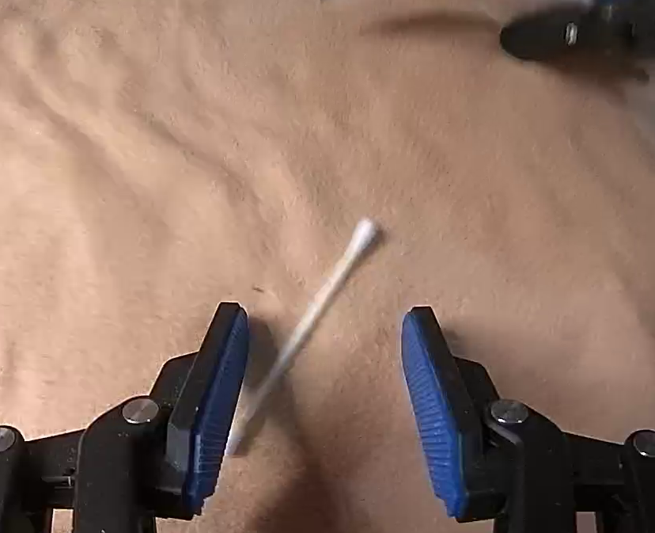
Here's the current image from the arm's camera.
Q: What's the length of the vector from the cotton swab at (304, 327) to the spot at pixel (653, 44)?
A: 13.0 centimetres
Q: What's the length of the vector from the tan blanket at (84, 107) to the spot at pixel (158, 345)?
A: 8.2 centimetres
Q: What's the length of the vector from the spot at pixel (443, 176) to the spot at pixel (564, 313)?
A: 6.2 centimetres
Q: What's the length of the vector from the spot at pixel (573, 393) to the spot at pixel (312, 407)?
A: 8.4 centimetres
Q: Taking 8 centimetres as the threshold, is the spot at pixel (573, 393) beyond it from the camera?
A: Yes
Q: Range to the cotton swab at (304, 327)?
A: 13.1 centimetres
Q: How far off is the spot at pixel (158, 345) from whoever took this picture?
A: 12.1 centimetres
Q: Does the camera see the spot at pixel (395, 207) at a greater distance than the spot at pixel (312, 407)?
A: Yes
